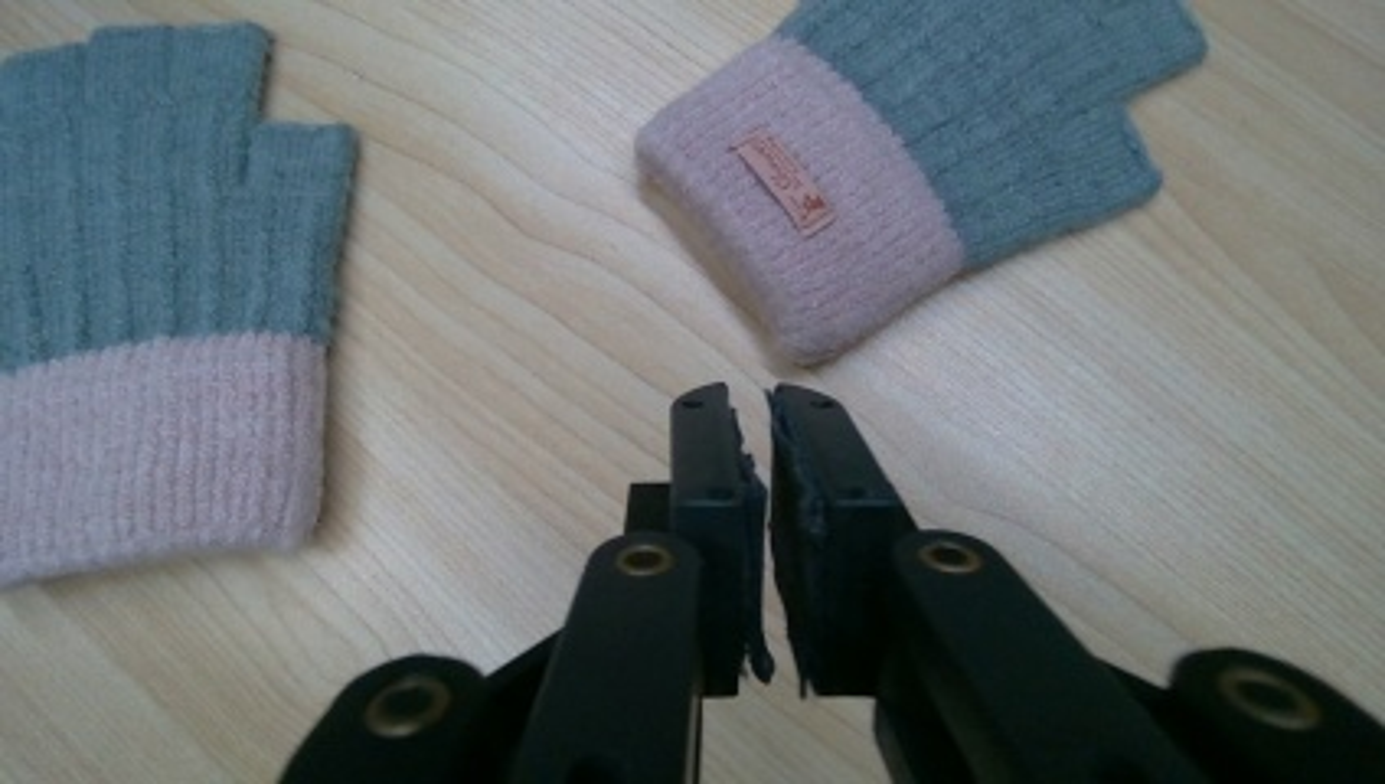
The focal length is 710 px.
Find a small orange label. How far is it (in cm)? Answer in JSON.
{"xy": [782, 174], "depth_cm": 17.7}
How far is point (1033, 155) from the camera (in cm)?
18.8
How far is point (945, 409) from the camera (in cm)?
18.4
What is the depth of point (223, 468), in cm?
17.2
